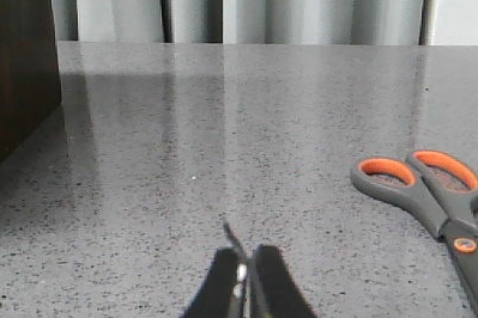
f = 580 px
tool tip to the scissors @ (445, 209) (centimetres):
24.0
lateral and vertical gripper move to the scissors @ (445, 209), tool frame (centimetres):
11.1 to the right, 8.8 down
